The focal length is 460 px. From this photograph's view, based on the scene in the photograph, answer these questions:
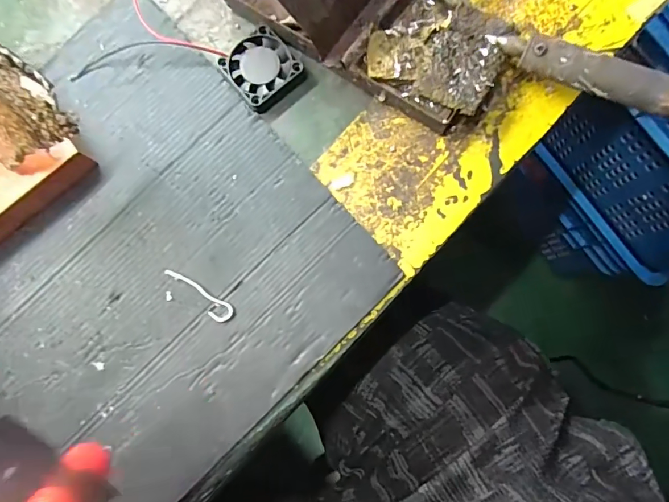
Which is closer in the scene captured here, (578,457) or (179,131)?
(179,131)

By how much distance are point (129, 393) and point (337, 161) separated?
0.18 meters

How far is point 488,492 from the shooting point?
32.8 cm

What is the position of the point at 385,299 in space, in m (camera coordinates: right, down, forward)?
(0.029, 0.028, 0.263)

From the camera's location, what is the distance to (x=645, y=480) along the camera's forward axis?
0.33m

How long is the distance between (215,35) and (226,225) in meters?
0.13

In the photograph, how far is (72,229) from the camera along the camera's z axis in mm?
280

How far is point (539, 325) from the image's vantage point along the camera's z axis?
1.05 m

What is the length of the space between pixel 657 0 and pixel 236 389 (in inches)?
13.45

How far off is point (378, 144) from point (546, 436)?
0.25 meters

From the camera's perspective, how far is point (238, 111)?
0.931 feet

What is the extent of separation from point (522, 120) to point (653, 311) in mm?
786

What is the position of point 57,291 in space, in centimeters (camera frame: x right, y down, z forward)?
(-16.7, 2.5, 27.5)

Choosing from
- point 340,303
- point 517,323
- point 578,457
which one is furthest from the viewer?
point 517,323

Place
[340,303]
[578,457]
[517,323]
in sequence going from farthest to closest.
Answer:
1. [517,323]
2. [578,457]
3. [340,303]

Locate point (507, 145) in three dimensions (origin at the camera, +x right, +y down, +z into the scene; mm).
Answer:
(103, -63, 271)

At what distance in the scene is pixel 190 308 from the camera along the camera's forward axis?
0.880 feet

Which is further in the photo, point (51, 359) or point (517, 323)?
point (517, 323)

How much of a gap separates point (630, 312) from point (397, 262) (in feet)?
2.77

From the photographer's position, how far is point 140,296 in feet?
0.89

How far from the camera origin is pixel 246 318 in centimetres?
26.4

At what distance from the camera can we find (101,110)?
28.9 cm

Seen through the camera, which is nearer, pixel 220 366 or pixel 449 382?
pixel 220 366
